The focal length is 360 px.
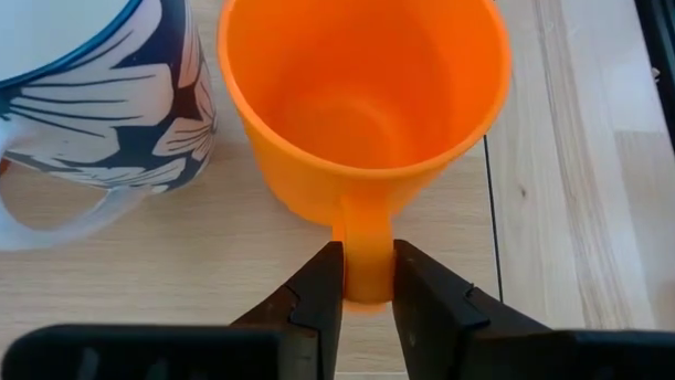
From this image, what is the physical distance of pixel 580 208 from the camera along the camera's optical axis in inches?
9.68

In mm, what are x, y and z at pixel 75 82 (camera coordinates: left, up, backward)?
(61, 25, -83)

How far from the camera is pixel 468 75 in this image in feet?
0.41

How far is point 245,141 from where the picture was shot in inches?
7.54

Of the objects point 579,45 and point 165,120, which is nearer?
point 165,120

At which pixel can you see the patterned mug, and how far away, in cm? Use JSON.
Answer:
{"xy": [102, 116], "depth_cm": 9.6}

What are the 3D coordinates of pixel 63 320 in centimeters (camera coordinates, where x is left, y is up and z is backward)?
(12.4, -5.9, -15.8)

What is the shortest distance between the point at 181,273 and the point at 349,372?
91 millimetres

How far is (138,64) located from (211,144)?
0.290 ft

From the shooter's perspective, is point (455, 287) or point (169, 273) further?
point (169, 273)

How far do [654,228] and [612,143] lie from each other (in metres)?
0.07

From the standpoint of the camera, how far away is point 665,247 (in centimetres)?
24.3

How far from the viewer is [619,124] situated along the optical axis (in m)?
0.27

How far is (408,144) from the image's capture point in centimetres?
17.6

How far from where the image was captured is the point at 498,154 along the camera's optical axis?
252 mm

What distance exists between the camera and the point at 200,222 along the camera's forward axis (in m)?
0.18

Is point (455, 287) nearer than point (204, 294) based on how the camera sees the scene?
Yes

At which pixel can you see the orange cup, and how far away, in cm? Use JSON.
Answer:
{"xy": [360, 94], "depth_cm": 18.2}

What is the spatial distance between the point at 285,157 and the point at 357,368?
0.12 meters
